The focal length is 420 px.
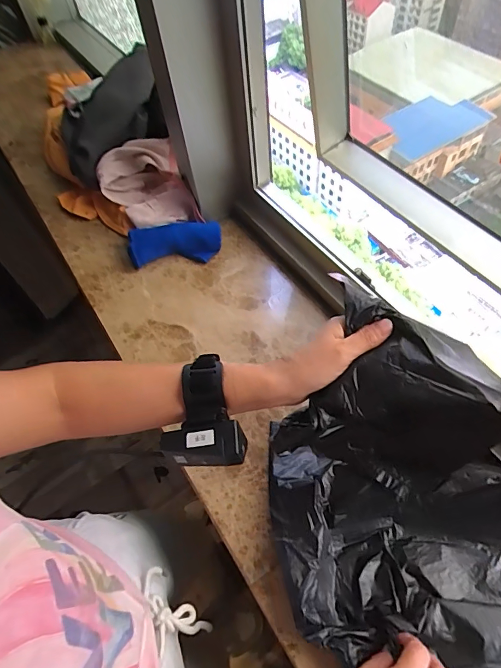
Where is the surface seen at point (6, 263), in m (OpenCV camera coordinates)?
(-0.829, -0.238, 1.430)

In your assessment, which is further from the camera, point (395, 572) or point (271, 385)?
point (395, 572)

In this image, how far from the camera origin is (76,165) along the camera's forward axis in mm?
719

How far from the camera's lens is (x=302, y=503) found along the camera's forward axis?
1.369 feet

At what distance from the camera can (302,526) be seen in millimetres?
406

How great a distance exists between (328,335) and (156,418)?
16.8cm

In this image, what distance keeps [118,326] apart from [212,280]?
0.153 metres

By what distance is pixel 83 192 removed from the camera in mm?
737

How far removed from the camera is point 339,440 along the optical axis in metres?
0.398

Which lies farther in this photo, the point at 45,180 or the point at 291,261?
the point at 45,180

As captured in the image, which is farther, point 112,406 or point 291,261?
point 291,261

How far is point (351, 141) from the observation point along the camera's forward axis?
0.677m

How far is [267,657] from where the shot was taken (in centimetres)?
107.7

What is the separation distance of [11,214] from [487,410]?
139.9cm

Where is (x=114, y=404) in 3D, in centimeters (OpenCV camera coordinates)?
(-11.7, 6.0, 36.0)

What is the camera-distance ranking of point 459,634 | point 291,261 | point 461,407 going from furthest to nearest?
point 291,261
point 459,634
point 461,407

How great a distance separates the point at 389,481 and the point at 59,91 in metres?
1.031

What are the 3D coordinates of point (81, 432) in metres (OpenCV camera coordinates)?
(-0.150, 0.088, 0.375)

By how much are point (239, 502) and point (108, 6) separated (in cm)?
108.9

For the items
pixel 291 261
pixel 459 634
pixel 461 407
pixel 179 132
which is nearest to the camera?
pixel 461 407

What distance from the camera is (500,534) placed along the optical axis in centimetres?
41.6

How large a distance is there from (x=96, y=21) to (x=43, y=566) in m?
1.285

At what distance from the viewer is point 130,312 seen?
610mm
